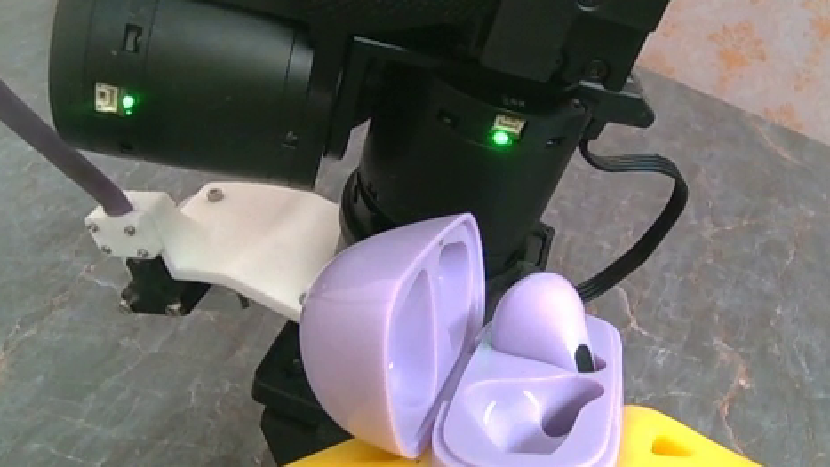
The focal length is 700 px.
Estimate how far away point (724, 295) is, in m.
0.434
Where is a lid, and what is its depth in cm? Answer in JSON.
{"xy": [391, 316], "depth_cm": 7.0}
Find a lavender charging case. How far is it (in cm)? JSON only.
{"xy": [407, 366], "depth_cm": 8.0}
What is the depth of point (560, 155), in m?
0.184
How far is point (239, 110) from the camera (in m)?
0.157
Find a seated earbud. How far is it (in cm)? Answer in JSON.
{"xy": [539, 318], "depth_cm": 9.1}
